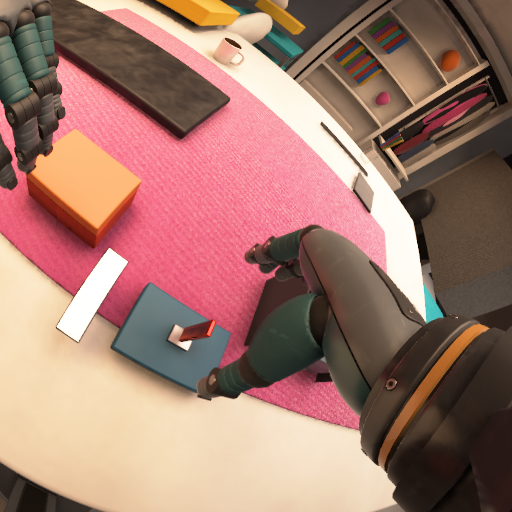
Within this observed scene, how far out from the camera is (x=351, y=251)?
4.34 inches

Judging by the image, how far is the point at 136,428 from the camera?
0.845 feet

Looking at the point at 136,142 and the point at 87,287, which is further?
the point at 136,142

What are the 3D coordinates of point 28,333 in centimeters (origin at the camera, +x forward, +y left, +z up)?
(21.7, 28.2, -9.6)

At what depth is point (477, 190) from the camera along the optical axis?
202.2cm

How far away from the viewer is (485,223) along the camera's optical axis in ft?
5.85

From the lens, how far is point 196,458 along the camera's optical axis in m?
0.28

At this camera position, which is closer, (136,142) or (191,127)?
(136,142)

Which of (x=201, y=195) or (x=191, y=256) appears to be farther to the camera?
(x=201, y=195)

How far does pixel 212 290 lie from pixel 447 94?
333.3 centimetres

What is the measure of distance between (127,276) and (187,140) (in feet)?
1.04

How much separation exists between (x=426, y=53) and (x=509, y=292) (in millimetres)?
2523

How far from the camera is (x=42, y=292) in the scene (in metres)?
0.25

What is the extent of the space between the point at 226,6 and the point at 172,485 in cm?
154.7

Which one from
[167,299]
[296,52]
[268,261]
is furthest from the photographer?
[296,52]

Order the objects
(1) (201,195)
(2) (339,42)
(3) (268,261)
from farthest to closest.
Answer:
(2) (339,42)
(1) (201,195)
(3) (268,261)

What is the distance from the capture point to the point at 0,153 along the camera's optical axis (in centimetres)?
8.1

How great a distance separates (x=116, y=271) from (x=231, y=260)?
22.5cm

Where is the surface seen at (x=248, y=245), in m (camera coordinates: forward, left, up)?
(0.486, 0.014, 0.020)

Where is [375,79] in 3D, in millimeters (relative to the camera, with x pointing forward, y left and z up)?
(2143, -1325, 1957)

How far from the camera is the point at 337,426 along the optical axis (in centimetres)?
46.8

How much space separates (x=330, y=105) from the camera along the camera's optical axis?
8.291 ft

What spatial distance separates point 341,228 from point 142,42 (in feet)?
2.62
